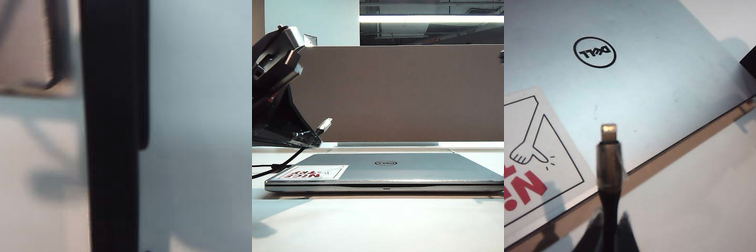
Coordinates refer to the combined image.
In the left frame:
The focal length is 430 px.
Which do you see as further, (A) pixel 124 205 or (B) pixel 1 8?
(B) pixel 1 8

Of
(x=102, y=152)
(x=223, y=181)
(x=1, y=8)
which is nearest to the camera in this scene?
(x=102, y=152)

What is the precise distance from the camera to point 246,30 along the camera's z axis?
0.146 meters

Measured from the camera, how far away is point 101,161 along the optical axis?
8.2cm

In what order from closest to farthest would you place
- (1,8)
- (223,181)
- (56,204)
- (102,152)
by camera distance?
(102,152) < (1,8) < (223,181) < (56,204)

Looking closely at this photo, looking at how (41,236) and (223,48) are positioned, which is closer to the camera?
(223,48)

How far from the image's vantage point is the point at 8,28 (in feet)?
0.479

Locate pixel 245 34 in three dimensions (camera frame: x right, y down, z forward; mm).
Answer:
(42, -32, 147)

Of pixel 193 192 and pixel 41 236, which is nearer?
pixel 193 192

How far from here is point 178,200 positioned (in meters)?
0.177

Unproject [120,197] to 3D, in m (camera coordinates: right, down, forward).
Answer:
(-0.001, 0.014, 0.085)

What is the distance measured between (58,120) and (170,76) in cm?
5.0

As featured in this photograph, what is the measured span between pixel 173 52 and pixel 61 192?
79 mm

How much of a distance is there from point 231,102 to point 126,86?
0.291 feet

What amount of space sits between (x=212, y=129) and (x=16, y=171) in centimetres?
8.7

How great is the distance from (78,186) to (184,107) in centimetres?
5.8

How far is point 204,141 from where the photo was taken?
0.165 metres

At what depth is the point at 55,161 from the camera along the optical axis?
7.27 inches

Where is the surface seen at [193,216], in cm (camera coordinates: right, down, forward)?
(2.8, 3.7, 17.8)

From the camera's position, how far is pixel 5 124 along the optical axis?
184mm

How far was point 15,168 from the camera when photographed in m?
0.191

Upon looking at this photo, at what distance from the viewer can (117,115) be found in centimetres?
7.8
